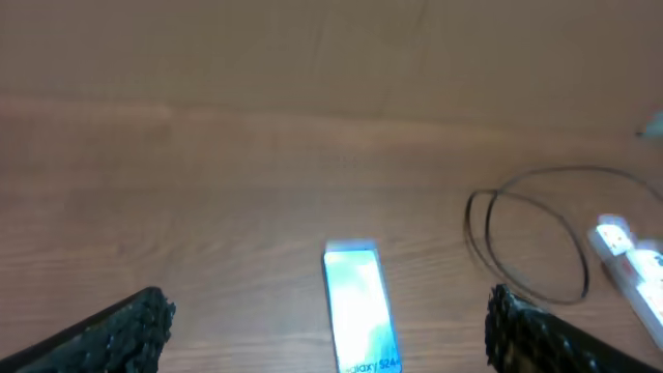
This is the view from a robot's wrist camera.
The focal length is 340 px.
### to get to the phone at [359, 312], which way does the gripper go and how far on each axis
Answer in cm. Roughly is fine. Format: JSON Count right and up and forward as positive.
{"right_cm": 3, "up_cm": -25, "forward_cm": 23}

